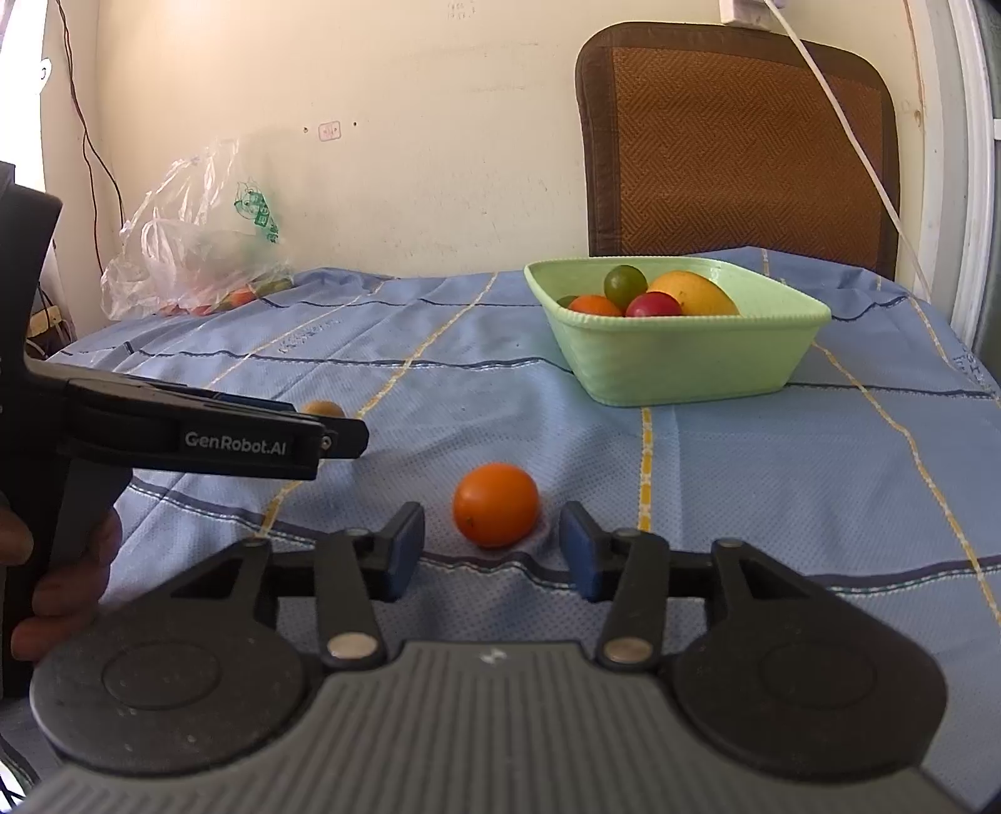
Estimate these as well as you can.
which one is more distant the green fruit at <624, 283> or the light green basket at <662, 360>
the green fruit

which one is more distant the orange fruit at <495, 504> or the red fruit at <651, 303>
the red fruit

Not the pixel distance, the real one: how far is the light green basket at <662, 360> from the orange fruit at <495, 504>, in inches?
roughly 4.6 inches

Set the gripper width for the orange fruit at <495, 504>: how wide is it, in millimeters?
roughly 29 millimeters

